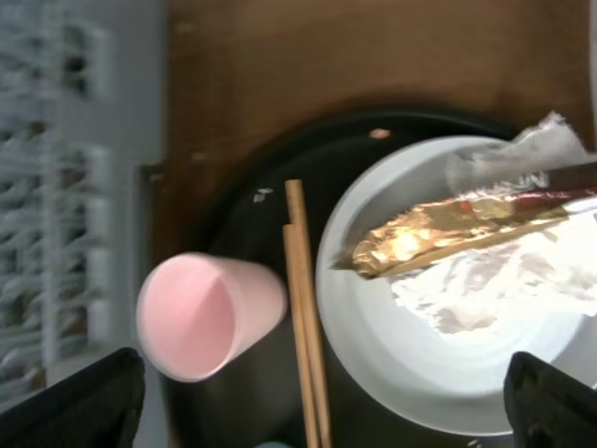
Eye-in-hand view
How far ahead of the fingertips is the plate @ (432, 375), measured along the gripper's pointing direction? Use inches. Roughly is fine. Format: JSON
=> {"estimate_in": 5}
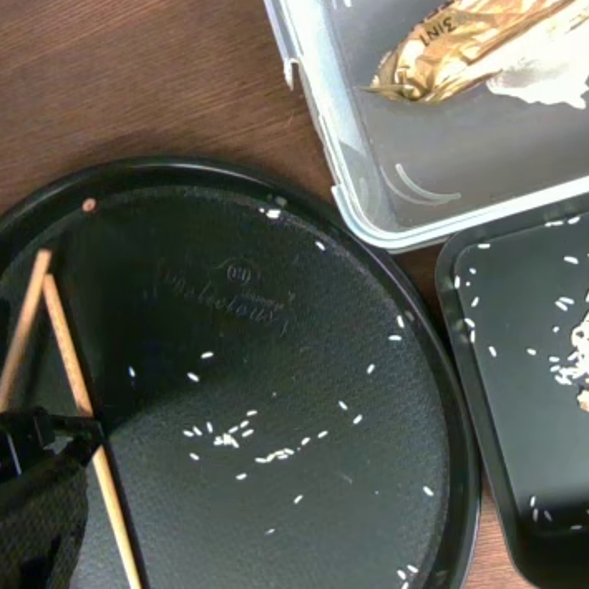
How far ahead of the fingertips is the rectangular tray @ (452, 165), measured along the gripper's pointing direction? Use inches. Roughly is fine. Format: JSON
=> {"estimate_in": 9}
